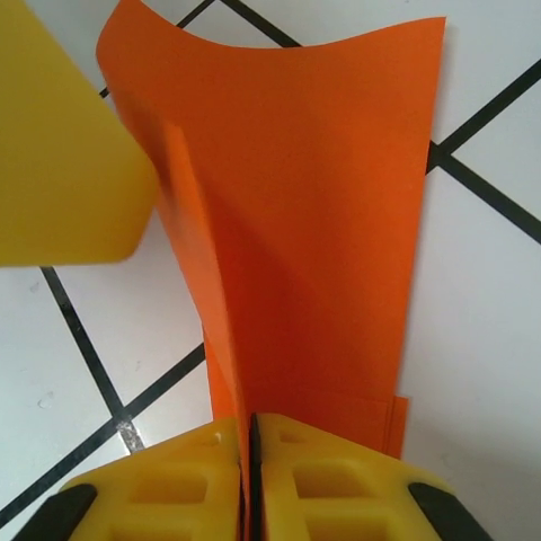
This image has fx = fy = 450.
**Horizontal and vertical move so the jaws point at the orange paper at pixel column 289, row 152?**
right: 1.0 cm; up: 4.9 cm

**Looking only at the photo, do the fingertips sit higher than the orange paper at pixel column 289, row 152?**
no

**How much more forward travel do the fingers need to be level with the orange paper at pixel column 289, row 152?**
about 5.2 cm

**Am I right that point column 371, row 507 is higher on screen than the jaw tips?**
no

